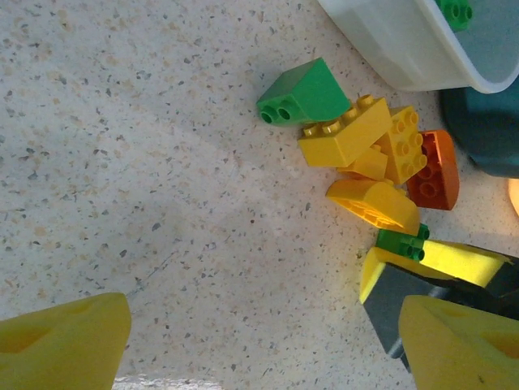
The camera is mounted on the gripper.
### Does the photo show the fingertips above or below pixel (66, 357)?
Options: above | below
above

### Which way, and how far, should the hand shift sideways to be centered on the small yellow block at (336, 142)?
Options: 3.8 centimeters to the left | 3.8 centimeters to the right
3.8 centimeters to the right

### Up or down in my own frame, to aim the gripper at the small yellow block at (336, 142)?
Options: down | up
up

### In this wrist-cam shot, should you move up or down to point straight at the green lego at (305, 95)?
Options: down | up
up

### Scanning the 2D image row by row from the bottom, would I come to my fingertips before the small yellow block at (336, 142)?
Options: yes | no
yes

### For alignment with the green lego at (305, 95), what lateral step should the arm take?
1.9 centimeters to the right.

